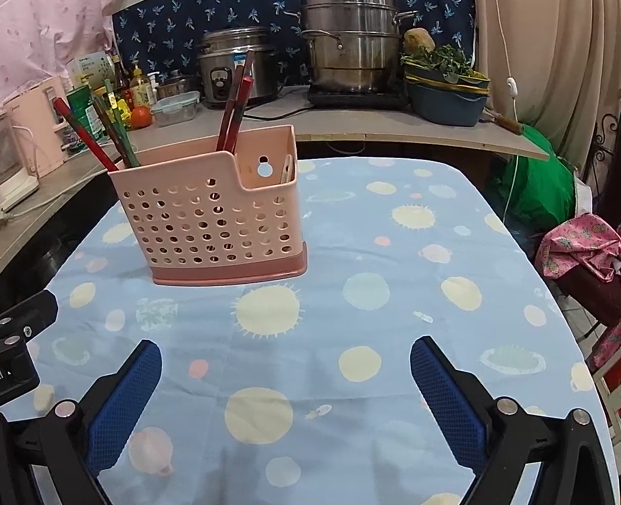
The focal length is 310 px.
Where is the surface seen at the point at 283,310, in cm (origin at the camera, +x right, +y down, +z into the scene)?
(-2.5, 5.5, 28.9)

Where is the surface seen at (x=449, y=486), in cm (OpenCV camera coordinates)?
(10.0, 16.0, 15.2)

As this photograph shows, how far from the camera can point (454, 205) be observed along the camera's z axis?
1.389ft

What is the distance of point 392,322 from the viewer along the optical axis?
270mm

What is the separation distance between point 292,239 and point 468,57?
102.3 cm

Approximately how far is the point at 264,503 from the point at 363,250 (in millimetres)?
273

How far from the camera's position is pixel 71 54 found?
70.9 cm

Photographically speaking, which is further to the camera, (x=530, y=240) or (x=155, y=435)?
(x=530, y=240)

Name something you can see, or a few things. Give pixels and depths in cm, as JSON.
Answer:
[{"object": "basket", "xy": [211, 216], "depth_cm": 27.5}]

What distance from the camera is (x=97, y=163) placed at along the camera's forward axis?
1.744 feet

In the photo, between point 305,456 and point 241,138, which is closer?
point 305,456

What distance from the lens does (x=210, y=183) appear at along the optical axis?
25.9 cm

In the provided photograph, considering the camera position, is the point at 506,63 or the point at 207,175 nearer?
the point at 207,175

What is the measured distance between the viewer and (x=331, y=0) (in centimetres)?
58.6

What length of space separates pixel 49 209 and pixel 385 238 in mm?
551

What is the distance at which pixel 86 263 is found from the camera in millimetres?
371

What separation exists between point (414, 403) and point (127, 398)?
20.5 cm

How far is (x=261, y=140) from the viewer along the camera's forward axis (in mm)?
294
